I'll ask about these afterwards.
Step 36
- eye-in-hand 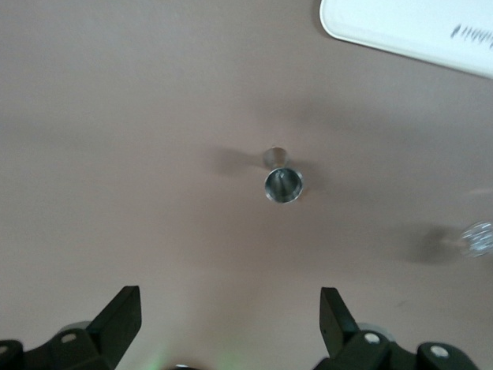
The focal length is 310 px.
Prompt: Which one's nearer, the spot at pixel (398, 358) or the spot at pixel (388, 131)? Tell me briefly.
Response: The spot at pixel (398, 358).

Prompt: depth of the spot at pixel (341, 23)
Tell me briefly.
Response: 0.415 m, roughly.

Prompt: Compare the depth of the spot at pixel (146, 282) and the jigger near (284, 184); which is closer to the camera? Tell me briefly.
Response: Going with the jigger near (284, 184).

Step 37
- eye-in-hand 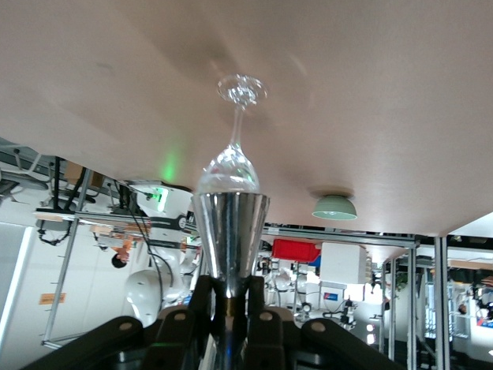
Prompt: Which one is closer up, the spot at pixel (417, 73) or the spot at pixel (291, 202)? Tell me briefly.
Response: The spot at pixel (417, 73) is nearer the lens.

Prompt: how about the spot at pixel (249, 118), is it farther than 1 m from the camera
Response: No.

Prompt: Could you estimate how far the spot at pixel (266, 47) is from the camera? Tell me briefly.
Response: It's about 0.330 m away.

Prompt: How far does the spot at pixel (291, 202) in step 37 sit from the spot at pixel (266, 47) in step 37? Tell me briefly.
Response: Straight line: 0.809 m.

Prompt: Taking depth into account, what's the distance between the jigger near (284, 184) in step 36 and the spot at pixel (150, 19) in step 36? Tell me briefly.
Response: ~0.285 m

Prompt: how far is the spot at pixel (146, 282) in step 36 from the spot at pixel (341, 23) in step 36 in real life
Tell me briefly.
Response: Estimated: 0.529 m.

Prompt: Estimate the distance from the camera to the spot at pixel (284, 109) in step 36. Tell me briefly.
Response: Somewhere near 0.457 m.

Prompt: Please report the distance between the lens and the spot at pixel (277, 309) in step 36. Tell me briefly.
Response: 0.587 m from the camera.

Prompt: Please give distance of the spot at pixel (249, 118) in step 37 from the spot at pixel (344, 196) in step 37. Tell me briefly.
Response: roughly 0.531 m

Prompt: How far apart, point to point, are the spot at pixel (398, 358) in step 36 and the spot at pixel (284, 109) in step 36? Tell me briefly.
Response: My estimate is 0.396 m.

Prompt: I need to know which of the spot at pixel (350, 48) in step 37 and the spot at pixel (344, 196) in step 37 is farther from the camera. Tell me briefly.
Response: That would be the spot at pixel (344, 196) in step 37.

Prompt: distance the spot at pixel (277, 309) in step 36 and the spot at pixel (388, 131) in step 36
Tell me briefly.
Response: Around 0.378 m, point to point.

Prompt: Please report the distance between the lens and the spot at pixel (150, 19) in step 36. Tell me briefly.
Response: Somewhere near 0.413 m.

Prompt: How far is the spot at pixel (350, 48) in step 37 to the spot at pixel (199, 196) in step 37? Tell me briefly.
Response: Looks like 0.260 m.

